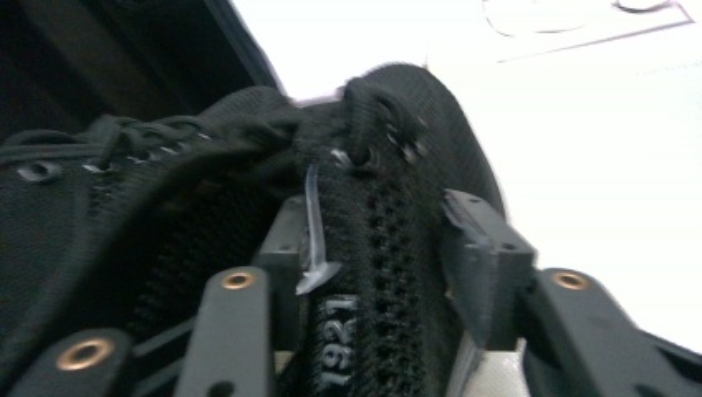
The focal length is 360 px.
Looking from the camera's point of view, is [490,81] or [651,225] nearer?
[651,225]

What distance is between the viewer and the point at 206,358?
5.3 centimetres

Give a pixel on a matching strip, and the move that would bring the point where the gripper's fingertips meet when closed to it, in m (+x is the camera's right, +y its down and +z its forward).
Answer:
(336, 343), offset (-0.012, 0.028, -0.027)

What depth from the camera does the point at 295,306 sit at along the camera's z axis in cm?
7.8

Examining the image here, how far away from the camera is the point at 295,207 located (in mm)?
100

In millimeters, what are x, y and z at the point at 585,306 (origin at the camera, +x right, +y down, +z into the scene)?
(42, 19, 64)

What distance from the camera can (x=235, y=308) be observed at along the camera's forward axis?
0.210ft

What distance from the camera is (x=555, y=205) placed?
0.355 m

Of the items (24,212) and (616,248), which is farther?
(616,248)

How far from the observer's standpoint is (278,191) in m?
0.130

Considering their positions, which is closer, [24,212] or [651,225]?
[24,212]

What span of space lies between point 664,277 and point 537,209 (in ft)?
0.364

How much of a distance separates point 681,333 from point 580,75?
328 millimetres

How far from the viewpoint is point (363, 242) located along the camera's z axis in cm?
9.3

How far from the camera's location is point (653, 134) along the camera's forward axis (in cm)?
36.6

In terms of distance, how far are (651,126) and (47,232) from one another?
49.4 cm

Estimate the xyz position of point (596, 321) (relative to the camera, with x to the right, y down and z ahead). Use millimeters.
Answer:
(41, 21, 60)

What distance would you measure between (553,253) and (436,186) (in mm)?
260
